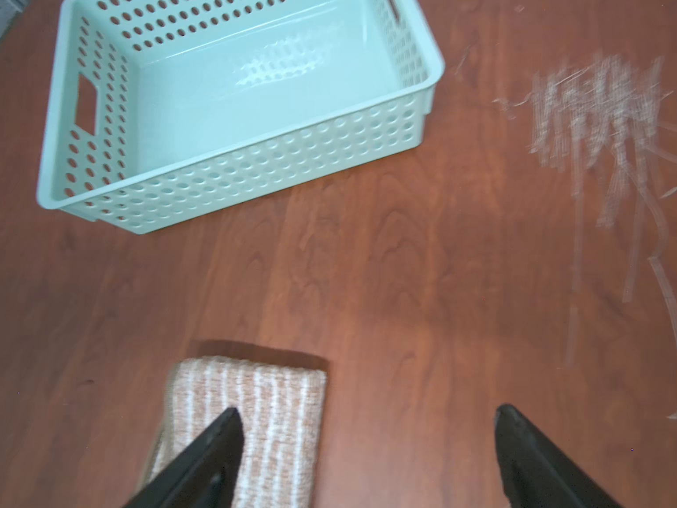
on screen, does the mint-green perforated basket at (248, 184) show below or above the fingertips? above
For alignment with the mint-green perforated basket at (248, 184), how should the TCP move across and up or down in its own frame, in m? 0.124 m left, then 0.021 m up
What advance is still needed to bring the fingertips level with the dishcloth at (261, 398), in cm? approx. 10.5 cm
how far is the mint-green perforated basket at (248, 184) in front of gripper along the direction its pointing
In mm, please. approx. 217 mm
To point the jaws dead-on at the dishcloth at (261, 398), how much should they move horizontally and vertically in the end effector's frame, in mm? 95 mm left, then 115 mm down
